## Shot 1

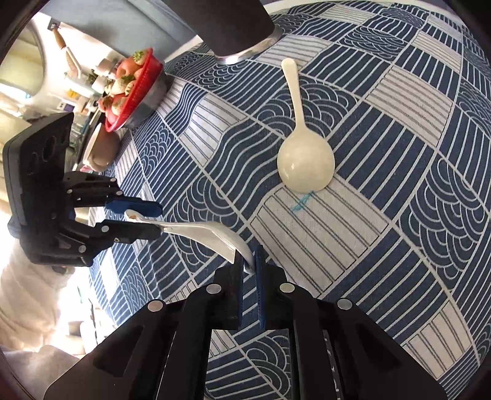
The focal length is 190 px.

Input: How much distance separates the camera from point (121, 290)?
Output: 0.221m
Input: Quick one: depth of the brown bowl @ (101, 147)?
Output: 0.292m
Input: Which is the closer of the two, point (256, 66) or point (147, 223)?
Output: Point (147, 223)
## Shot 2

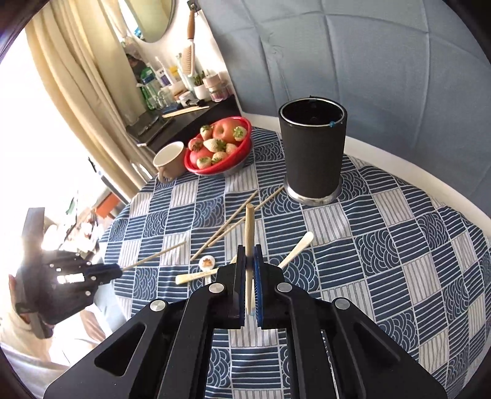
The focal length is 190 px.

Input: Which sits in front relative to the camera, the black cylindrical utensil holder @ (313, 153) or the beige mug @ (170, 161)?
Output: The black cylindrical utensil holder
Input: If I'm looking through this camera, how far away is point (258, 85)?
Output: 0.494m
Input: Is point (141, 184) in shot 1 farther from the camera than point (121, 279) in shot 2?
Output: No
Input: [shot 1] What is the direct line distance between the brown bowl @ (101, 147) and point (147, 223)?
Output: 0.289m
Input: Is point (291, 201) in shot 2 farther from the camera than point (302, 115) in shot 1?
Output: Yes
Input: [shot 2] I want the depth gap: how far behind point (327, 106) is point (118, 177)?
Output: 0.710m
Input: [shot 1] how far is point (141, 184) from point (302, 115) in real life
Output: 0.225m
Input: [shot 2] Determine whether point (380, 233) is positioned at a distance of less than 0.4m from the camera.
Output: Yes
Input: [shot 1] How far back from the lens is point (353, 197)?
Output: 0.111m
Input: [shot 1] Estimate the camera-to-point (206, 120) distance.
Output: 0.198m
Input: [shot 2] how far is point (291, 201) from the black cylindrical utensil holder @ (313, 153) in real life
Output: 0.124m
